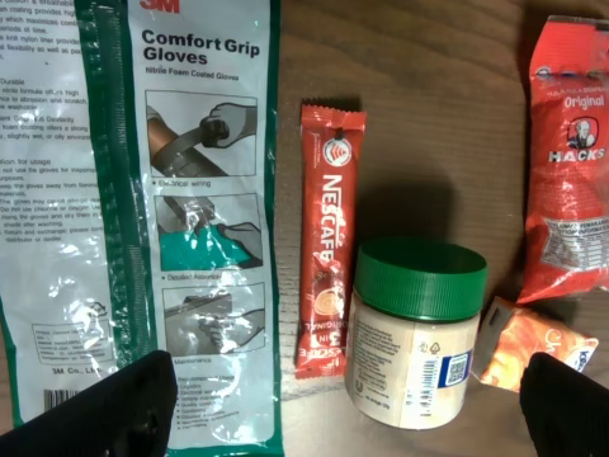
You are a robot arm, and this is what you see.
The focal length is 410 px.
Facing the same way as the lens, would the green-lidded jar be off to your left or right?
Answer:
right
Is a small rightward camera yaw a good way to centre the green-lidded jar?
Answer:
yes
